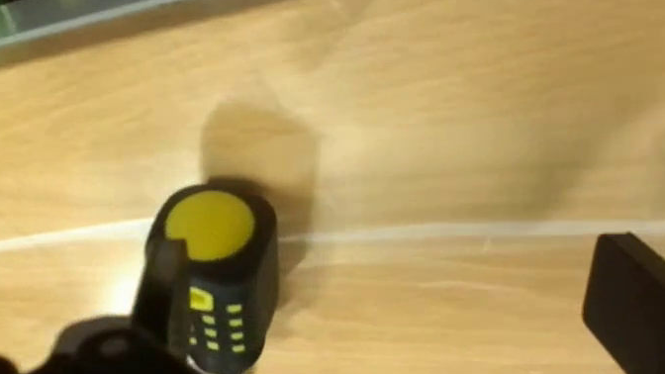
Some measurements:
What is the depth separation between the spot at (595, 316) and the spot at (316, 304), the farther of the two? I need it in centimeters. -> 8.4 cm.
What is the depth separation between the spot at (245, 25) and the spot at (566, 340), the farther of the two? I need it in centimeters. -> 3.5 cm.
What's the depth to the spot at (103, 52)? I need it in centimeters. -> 20.9 cm.
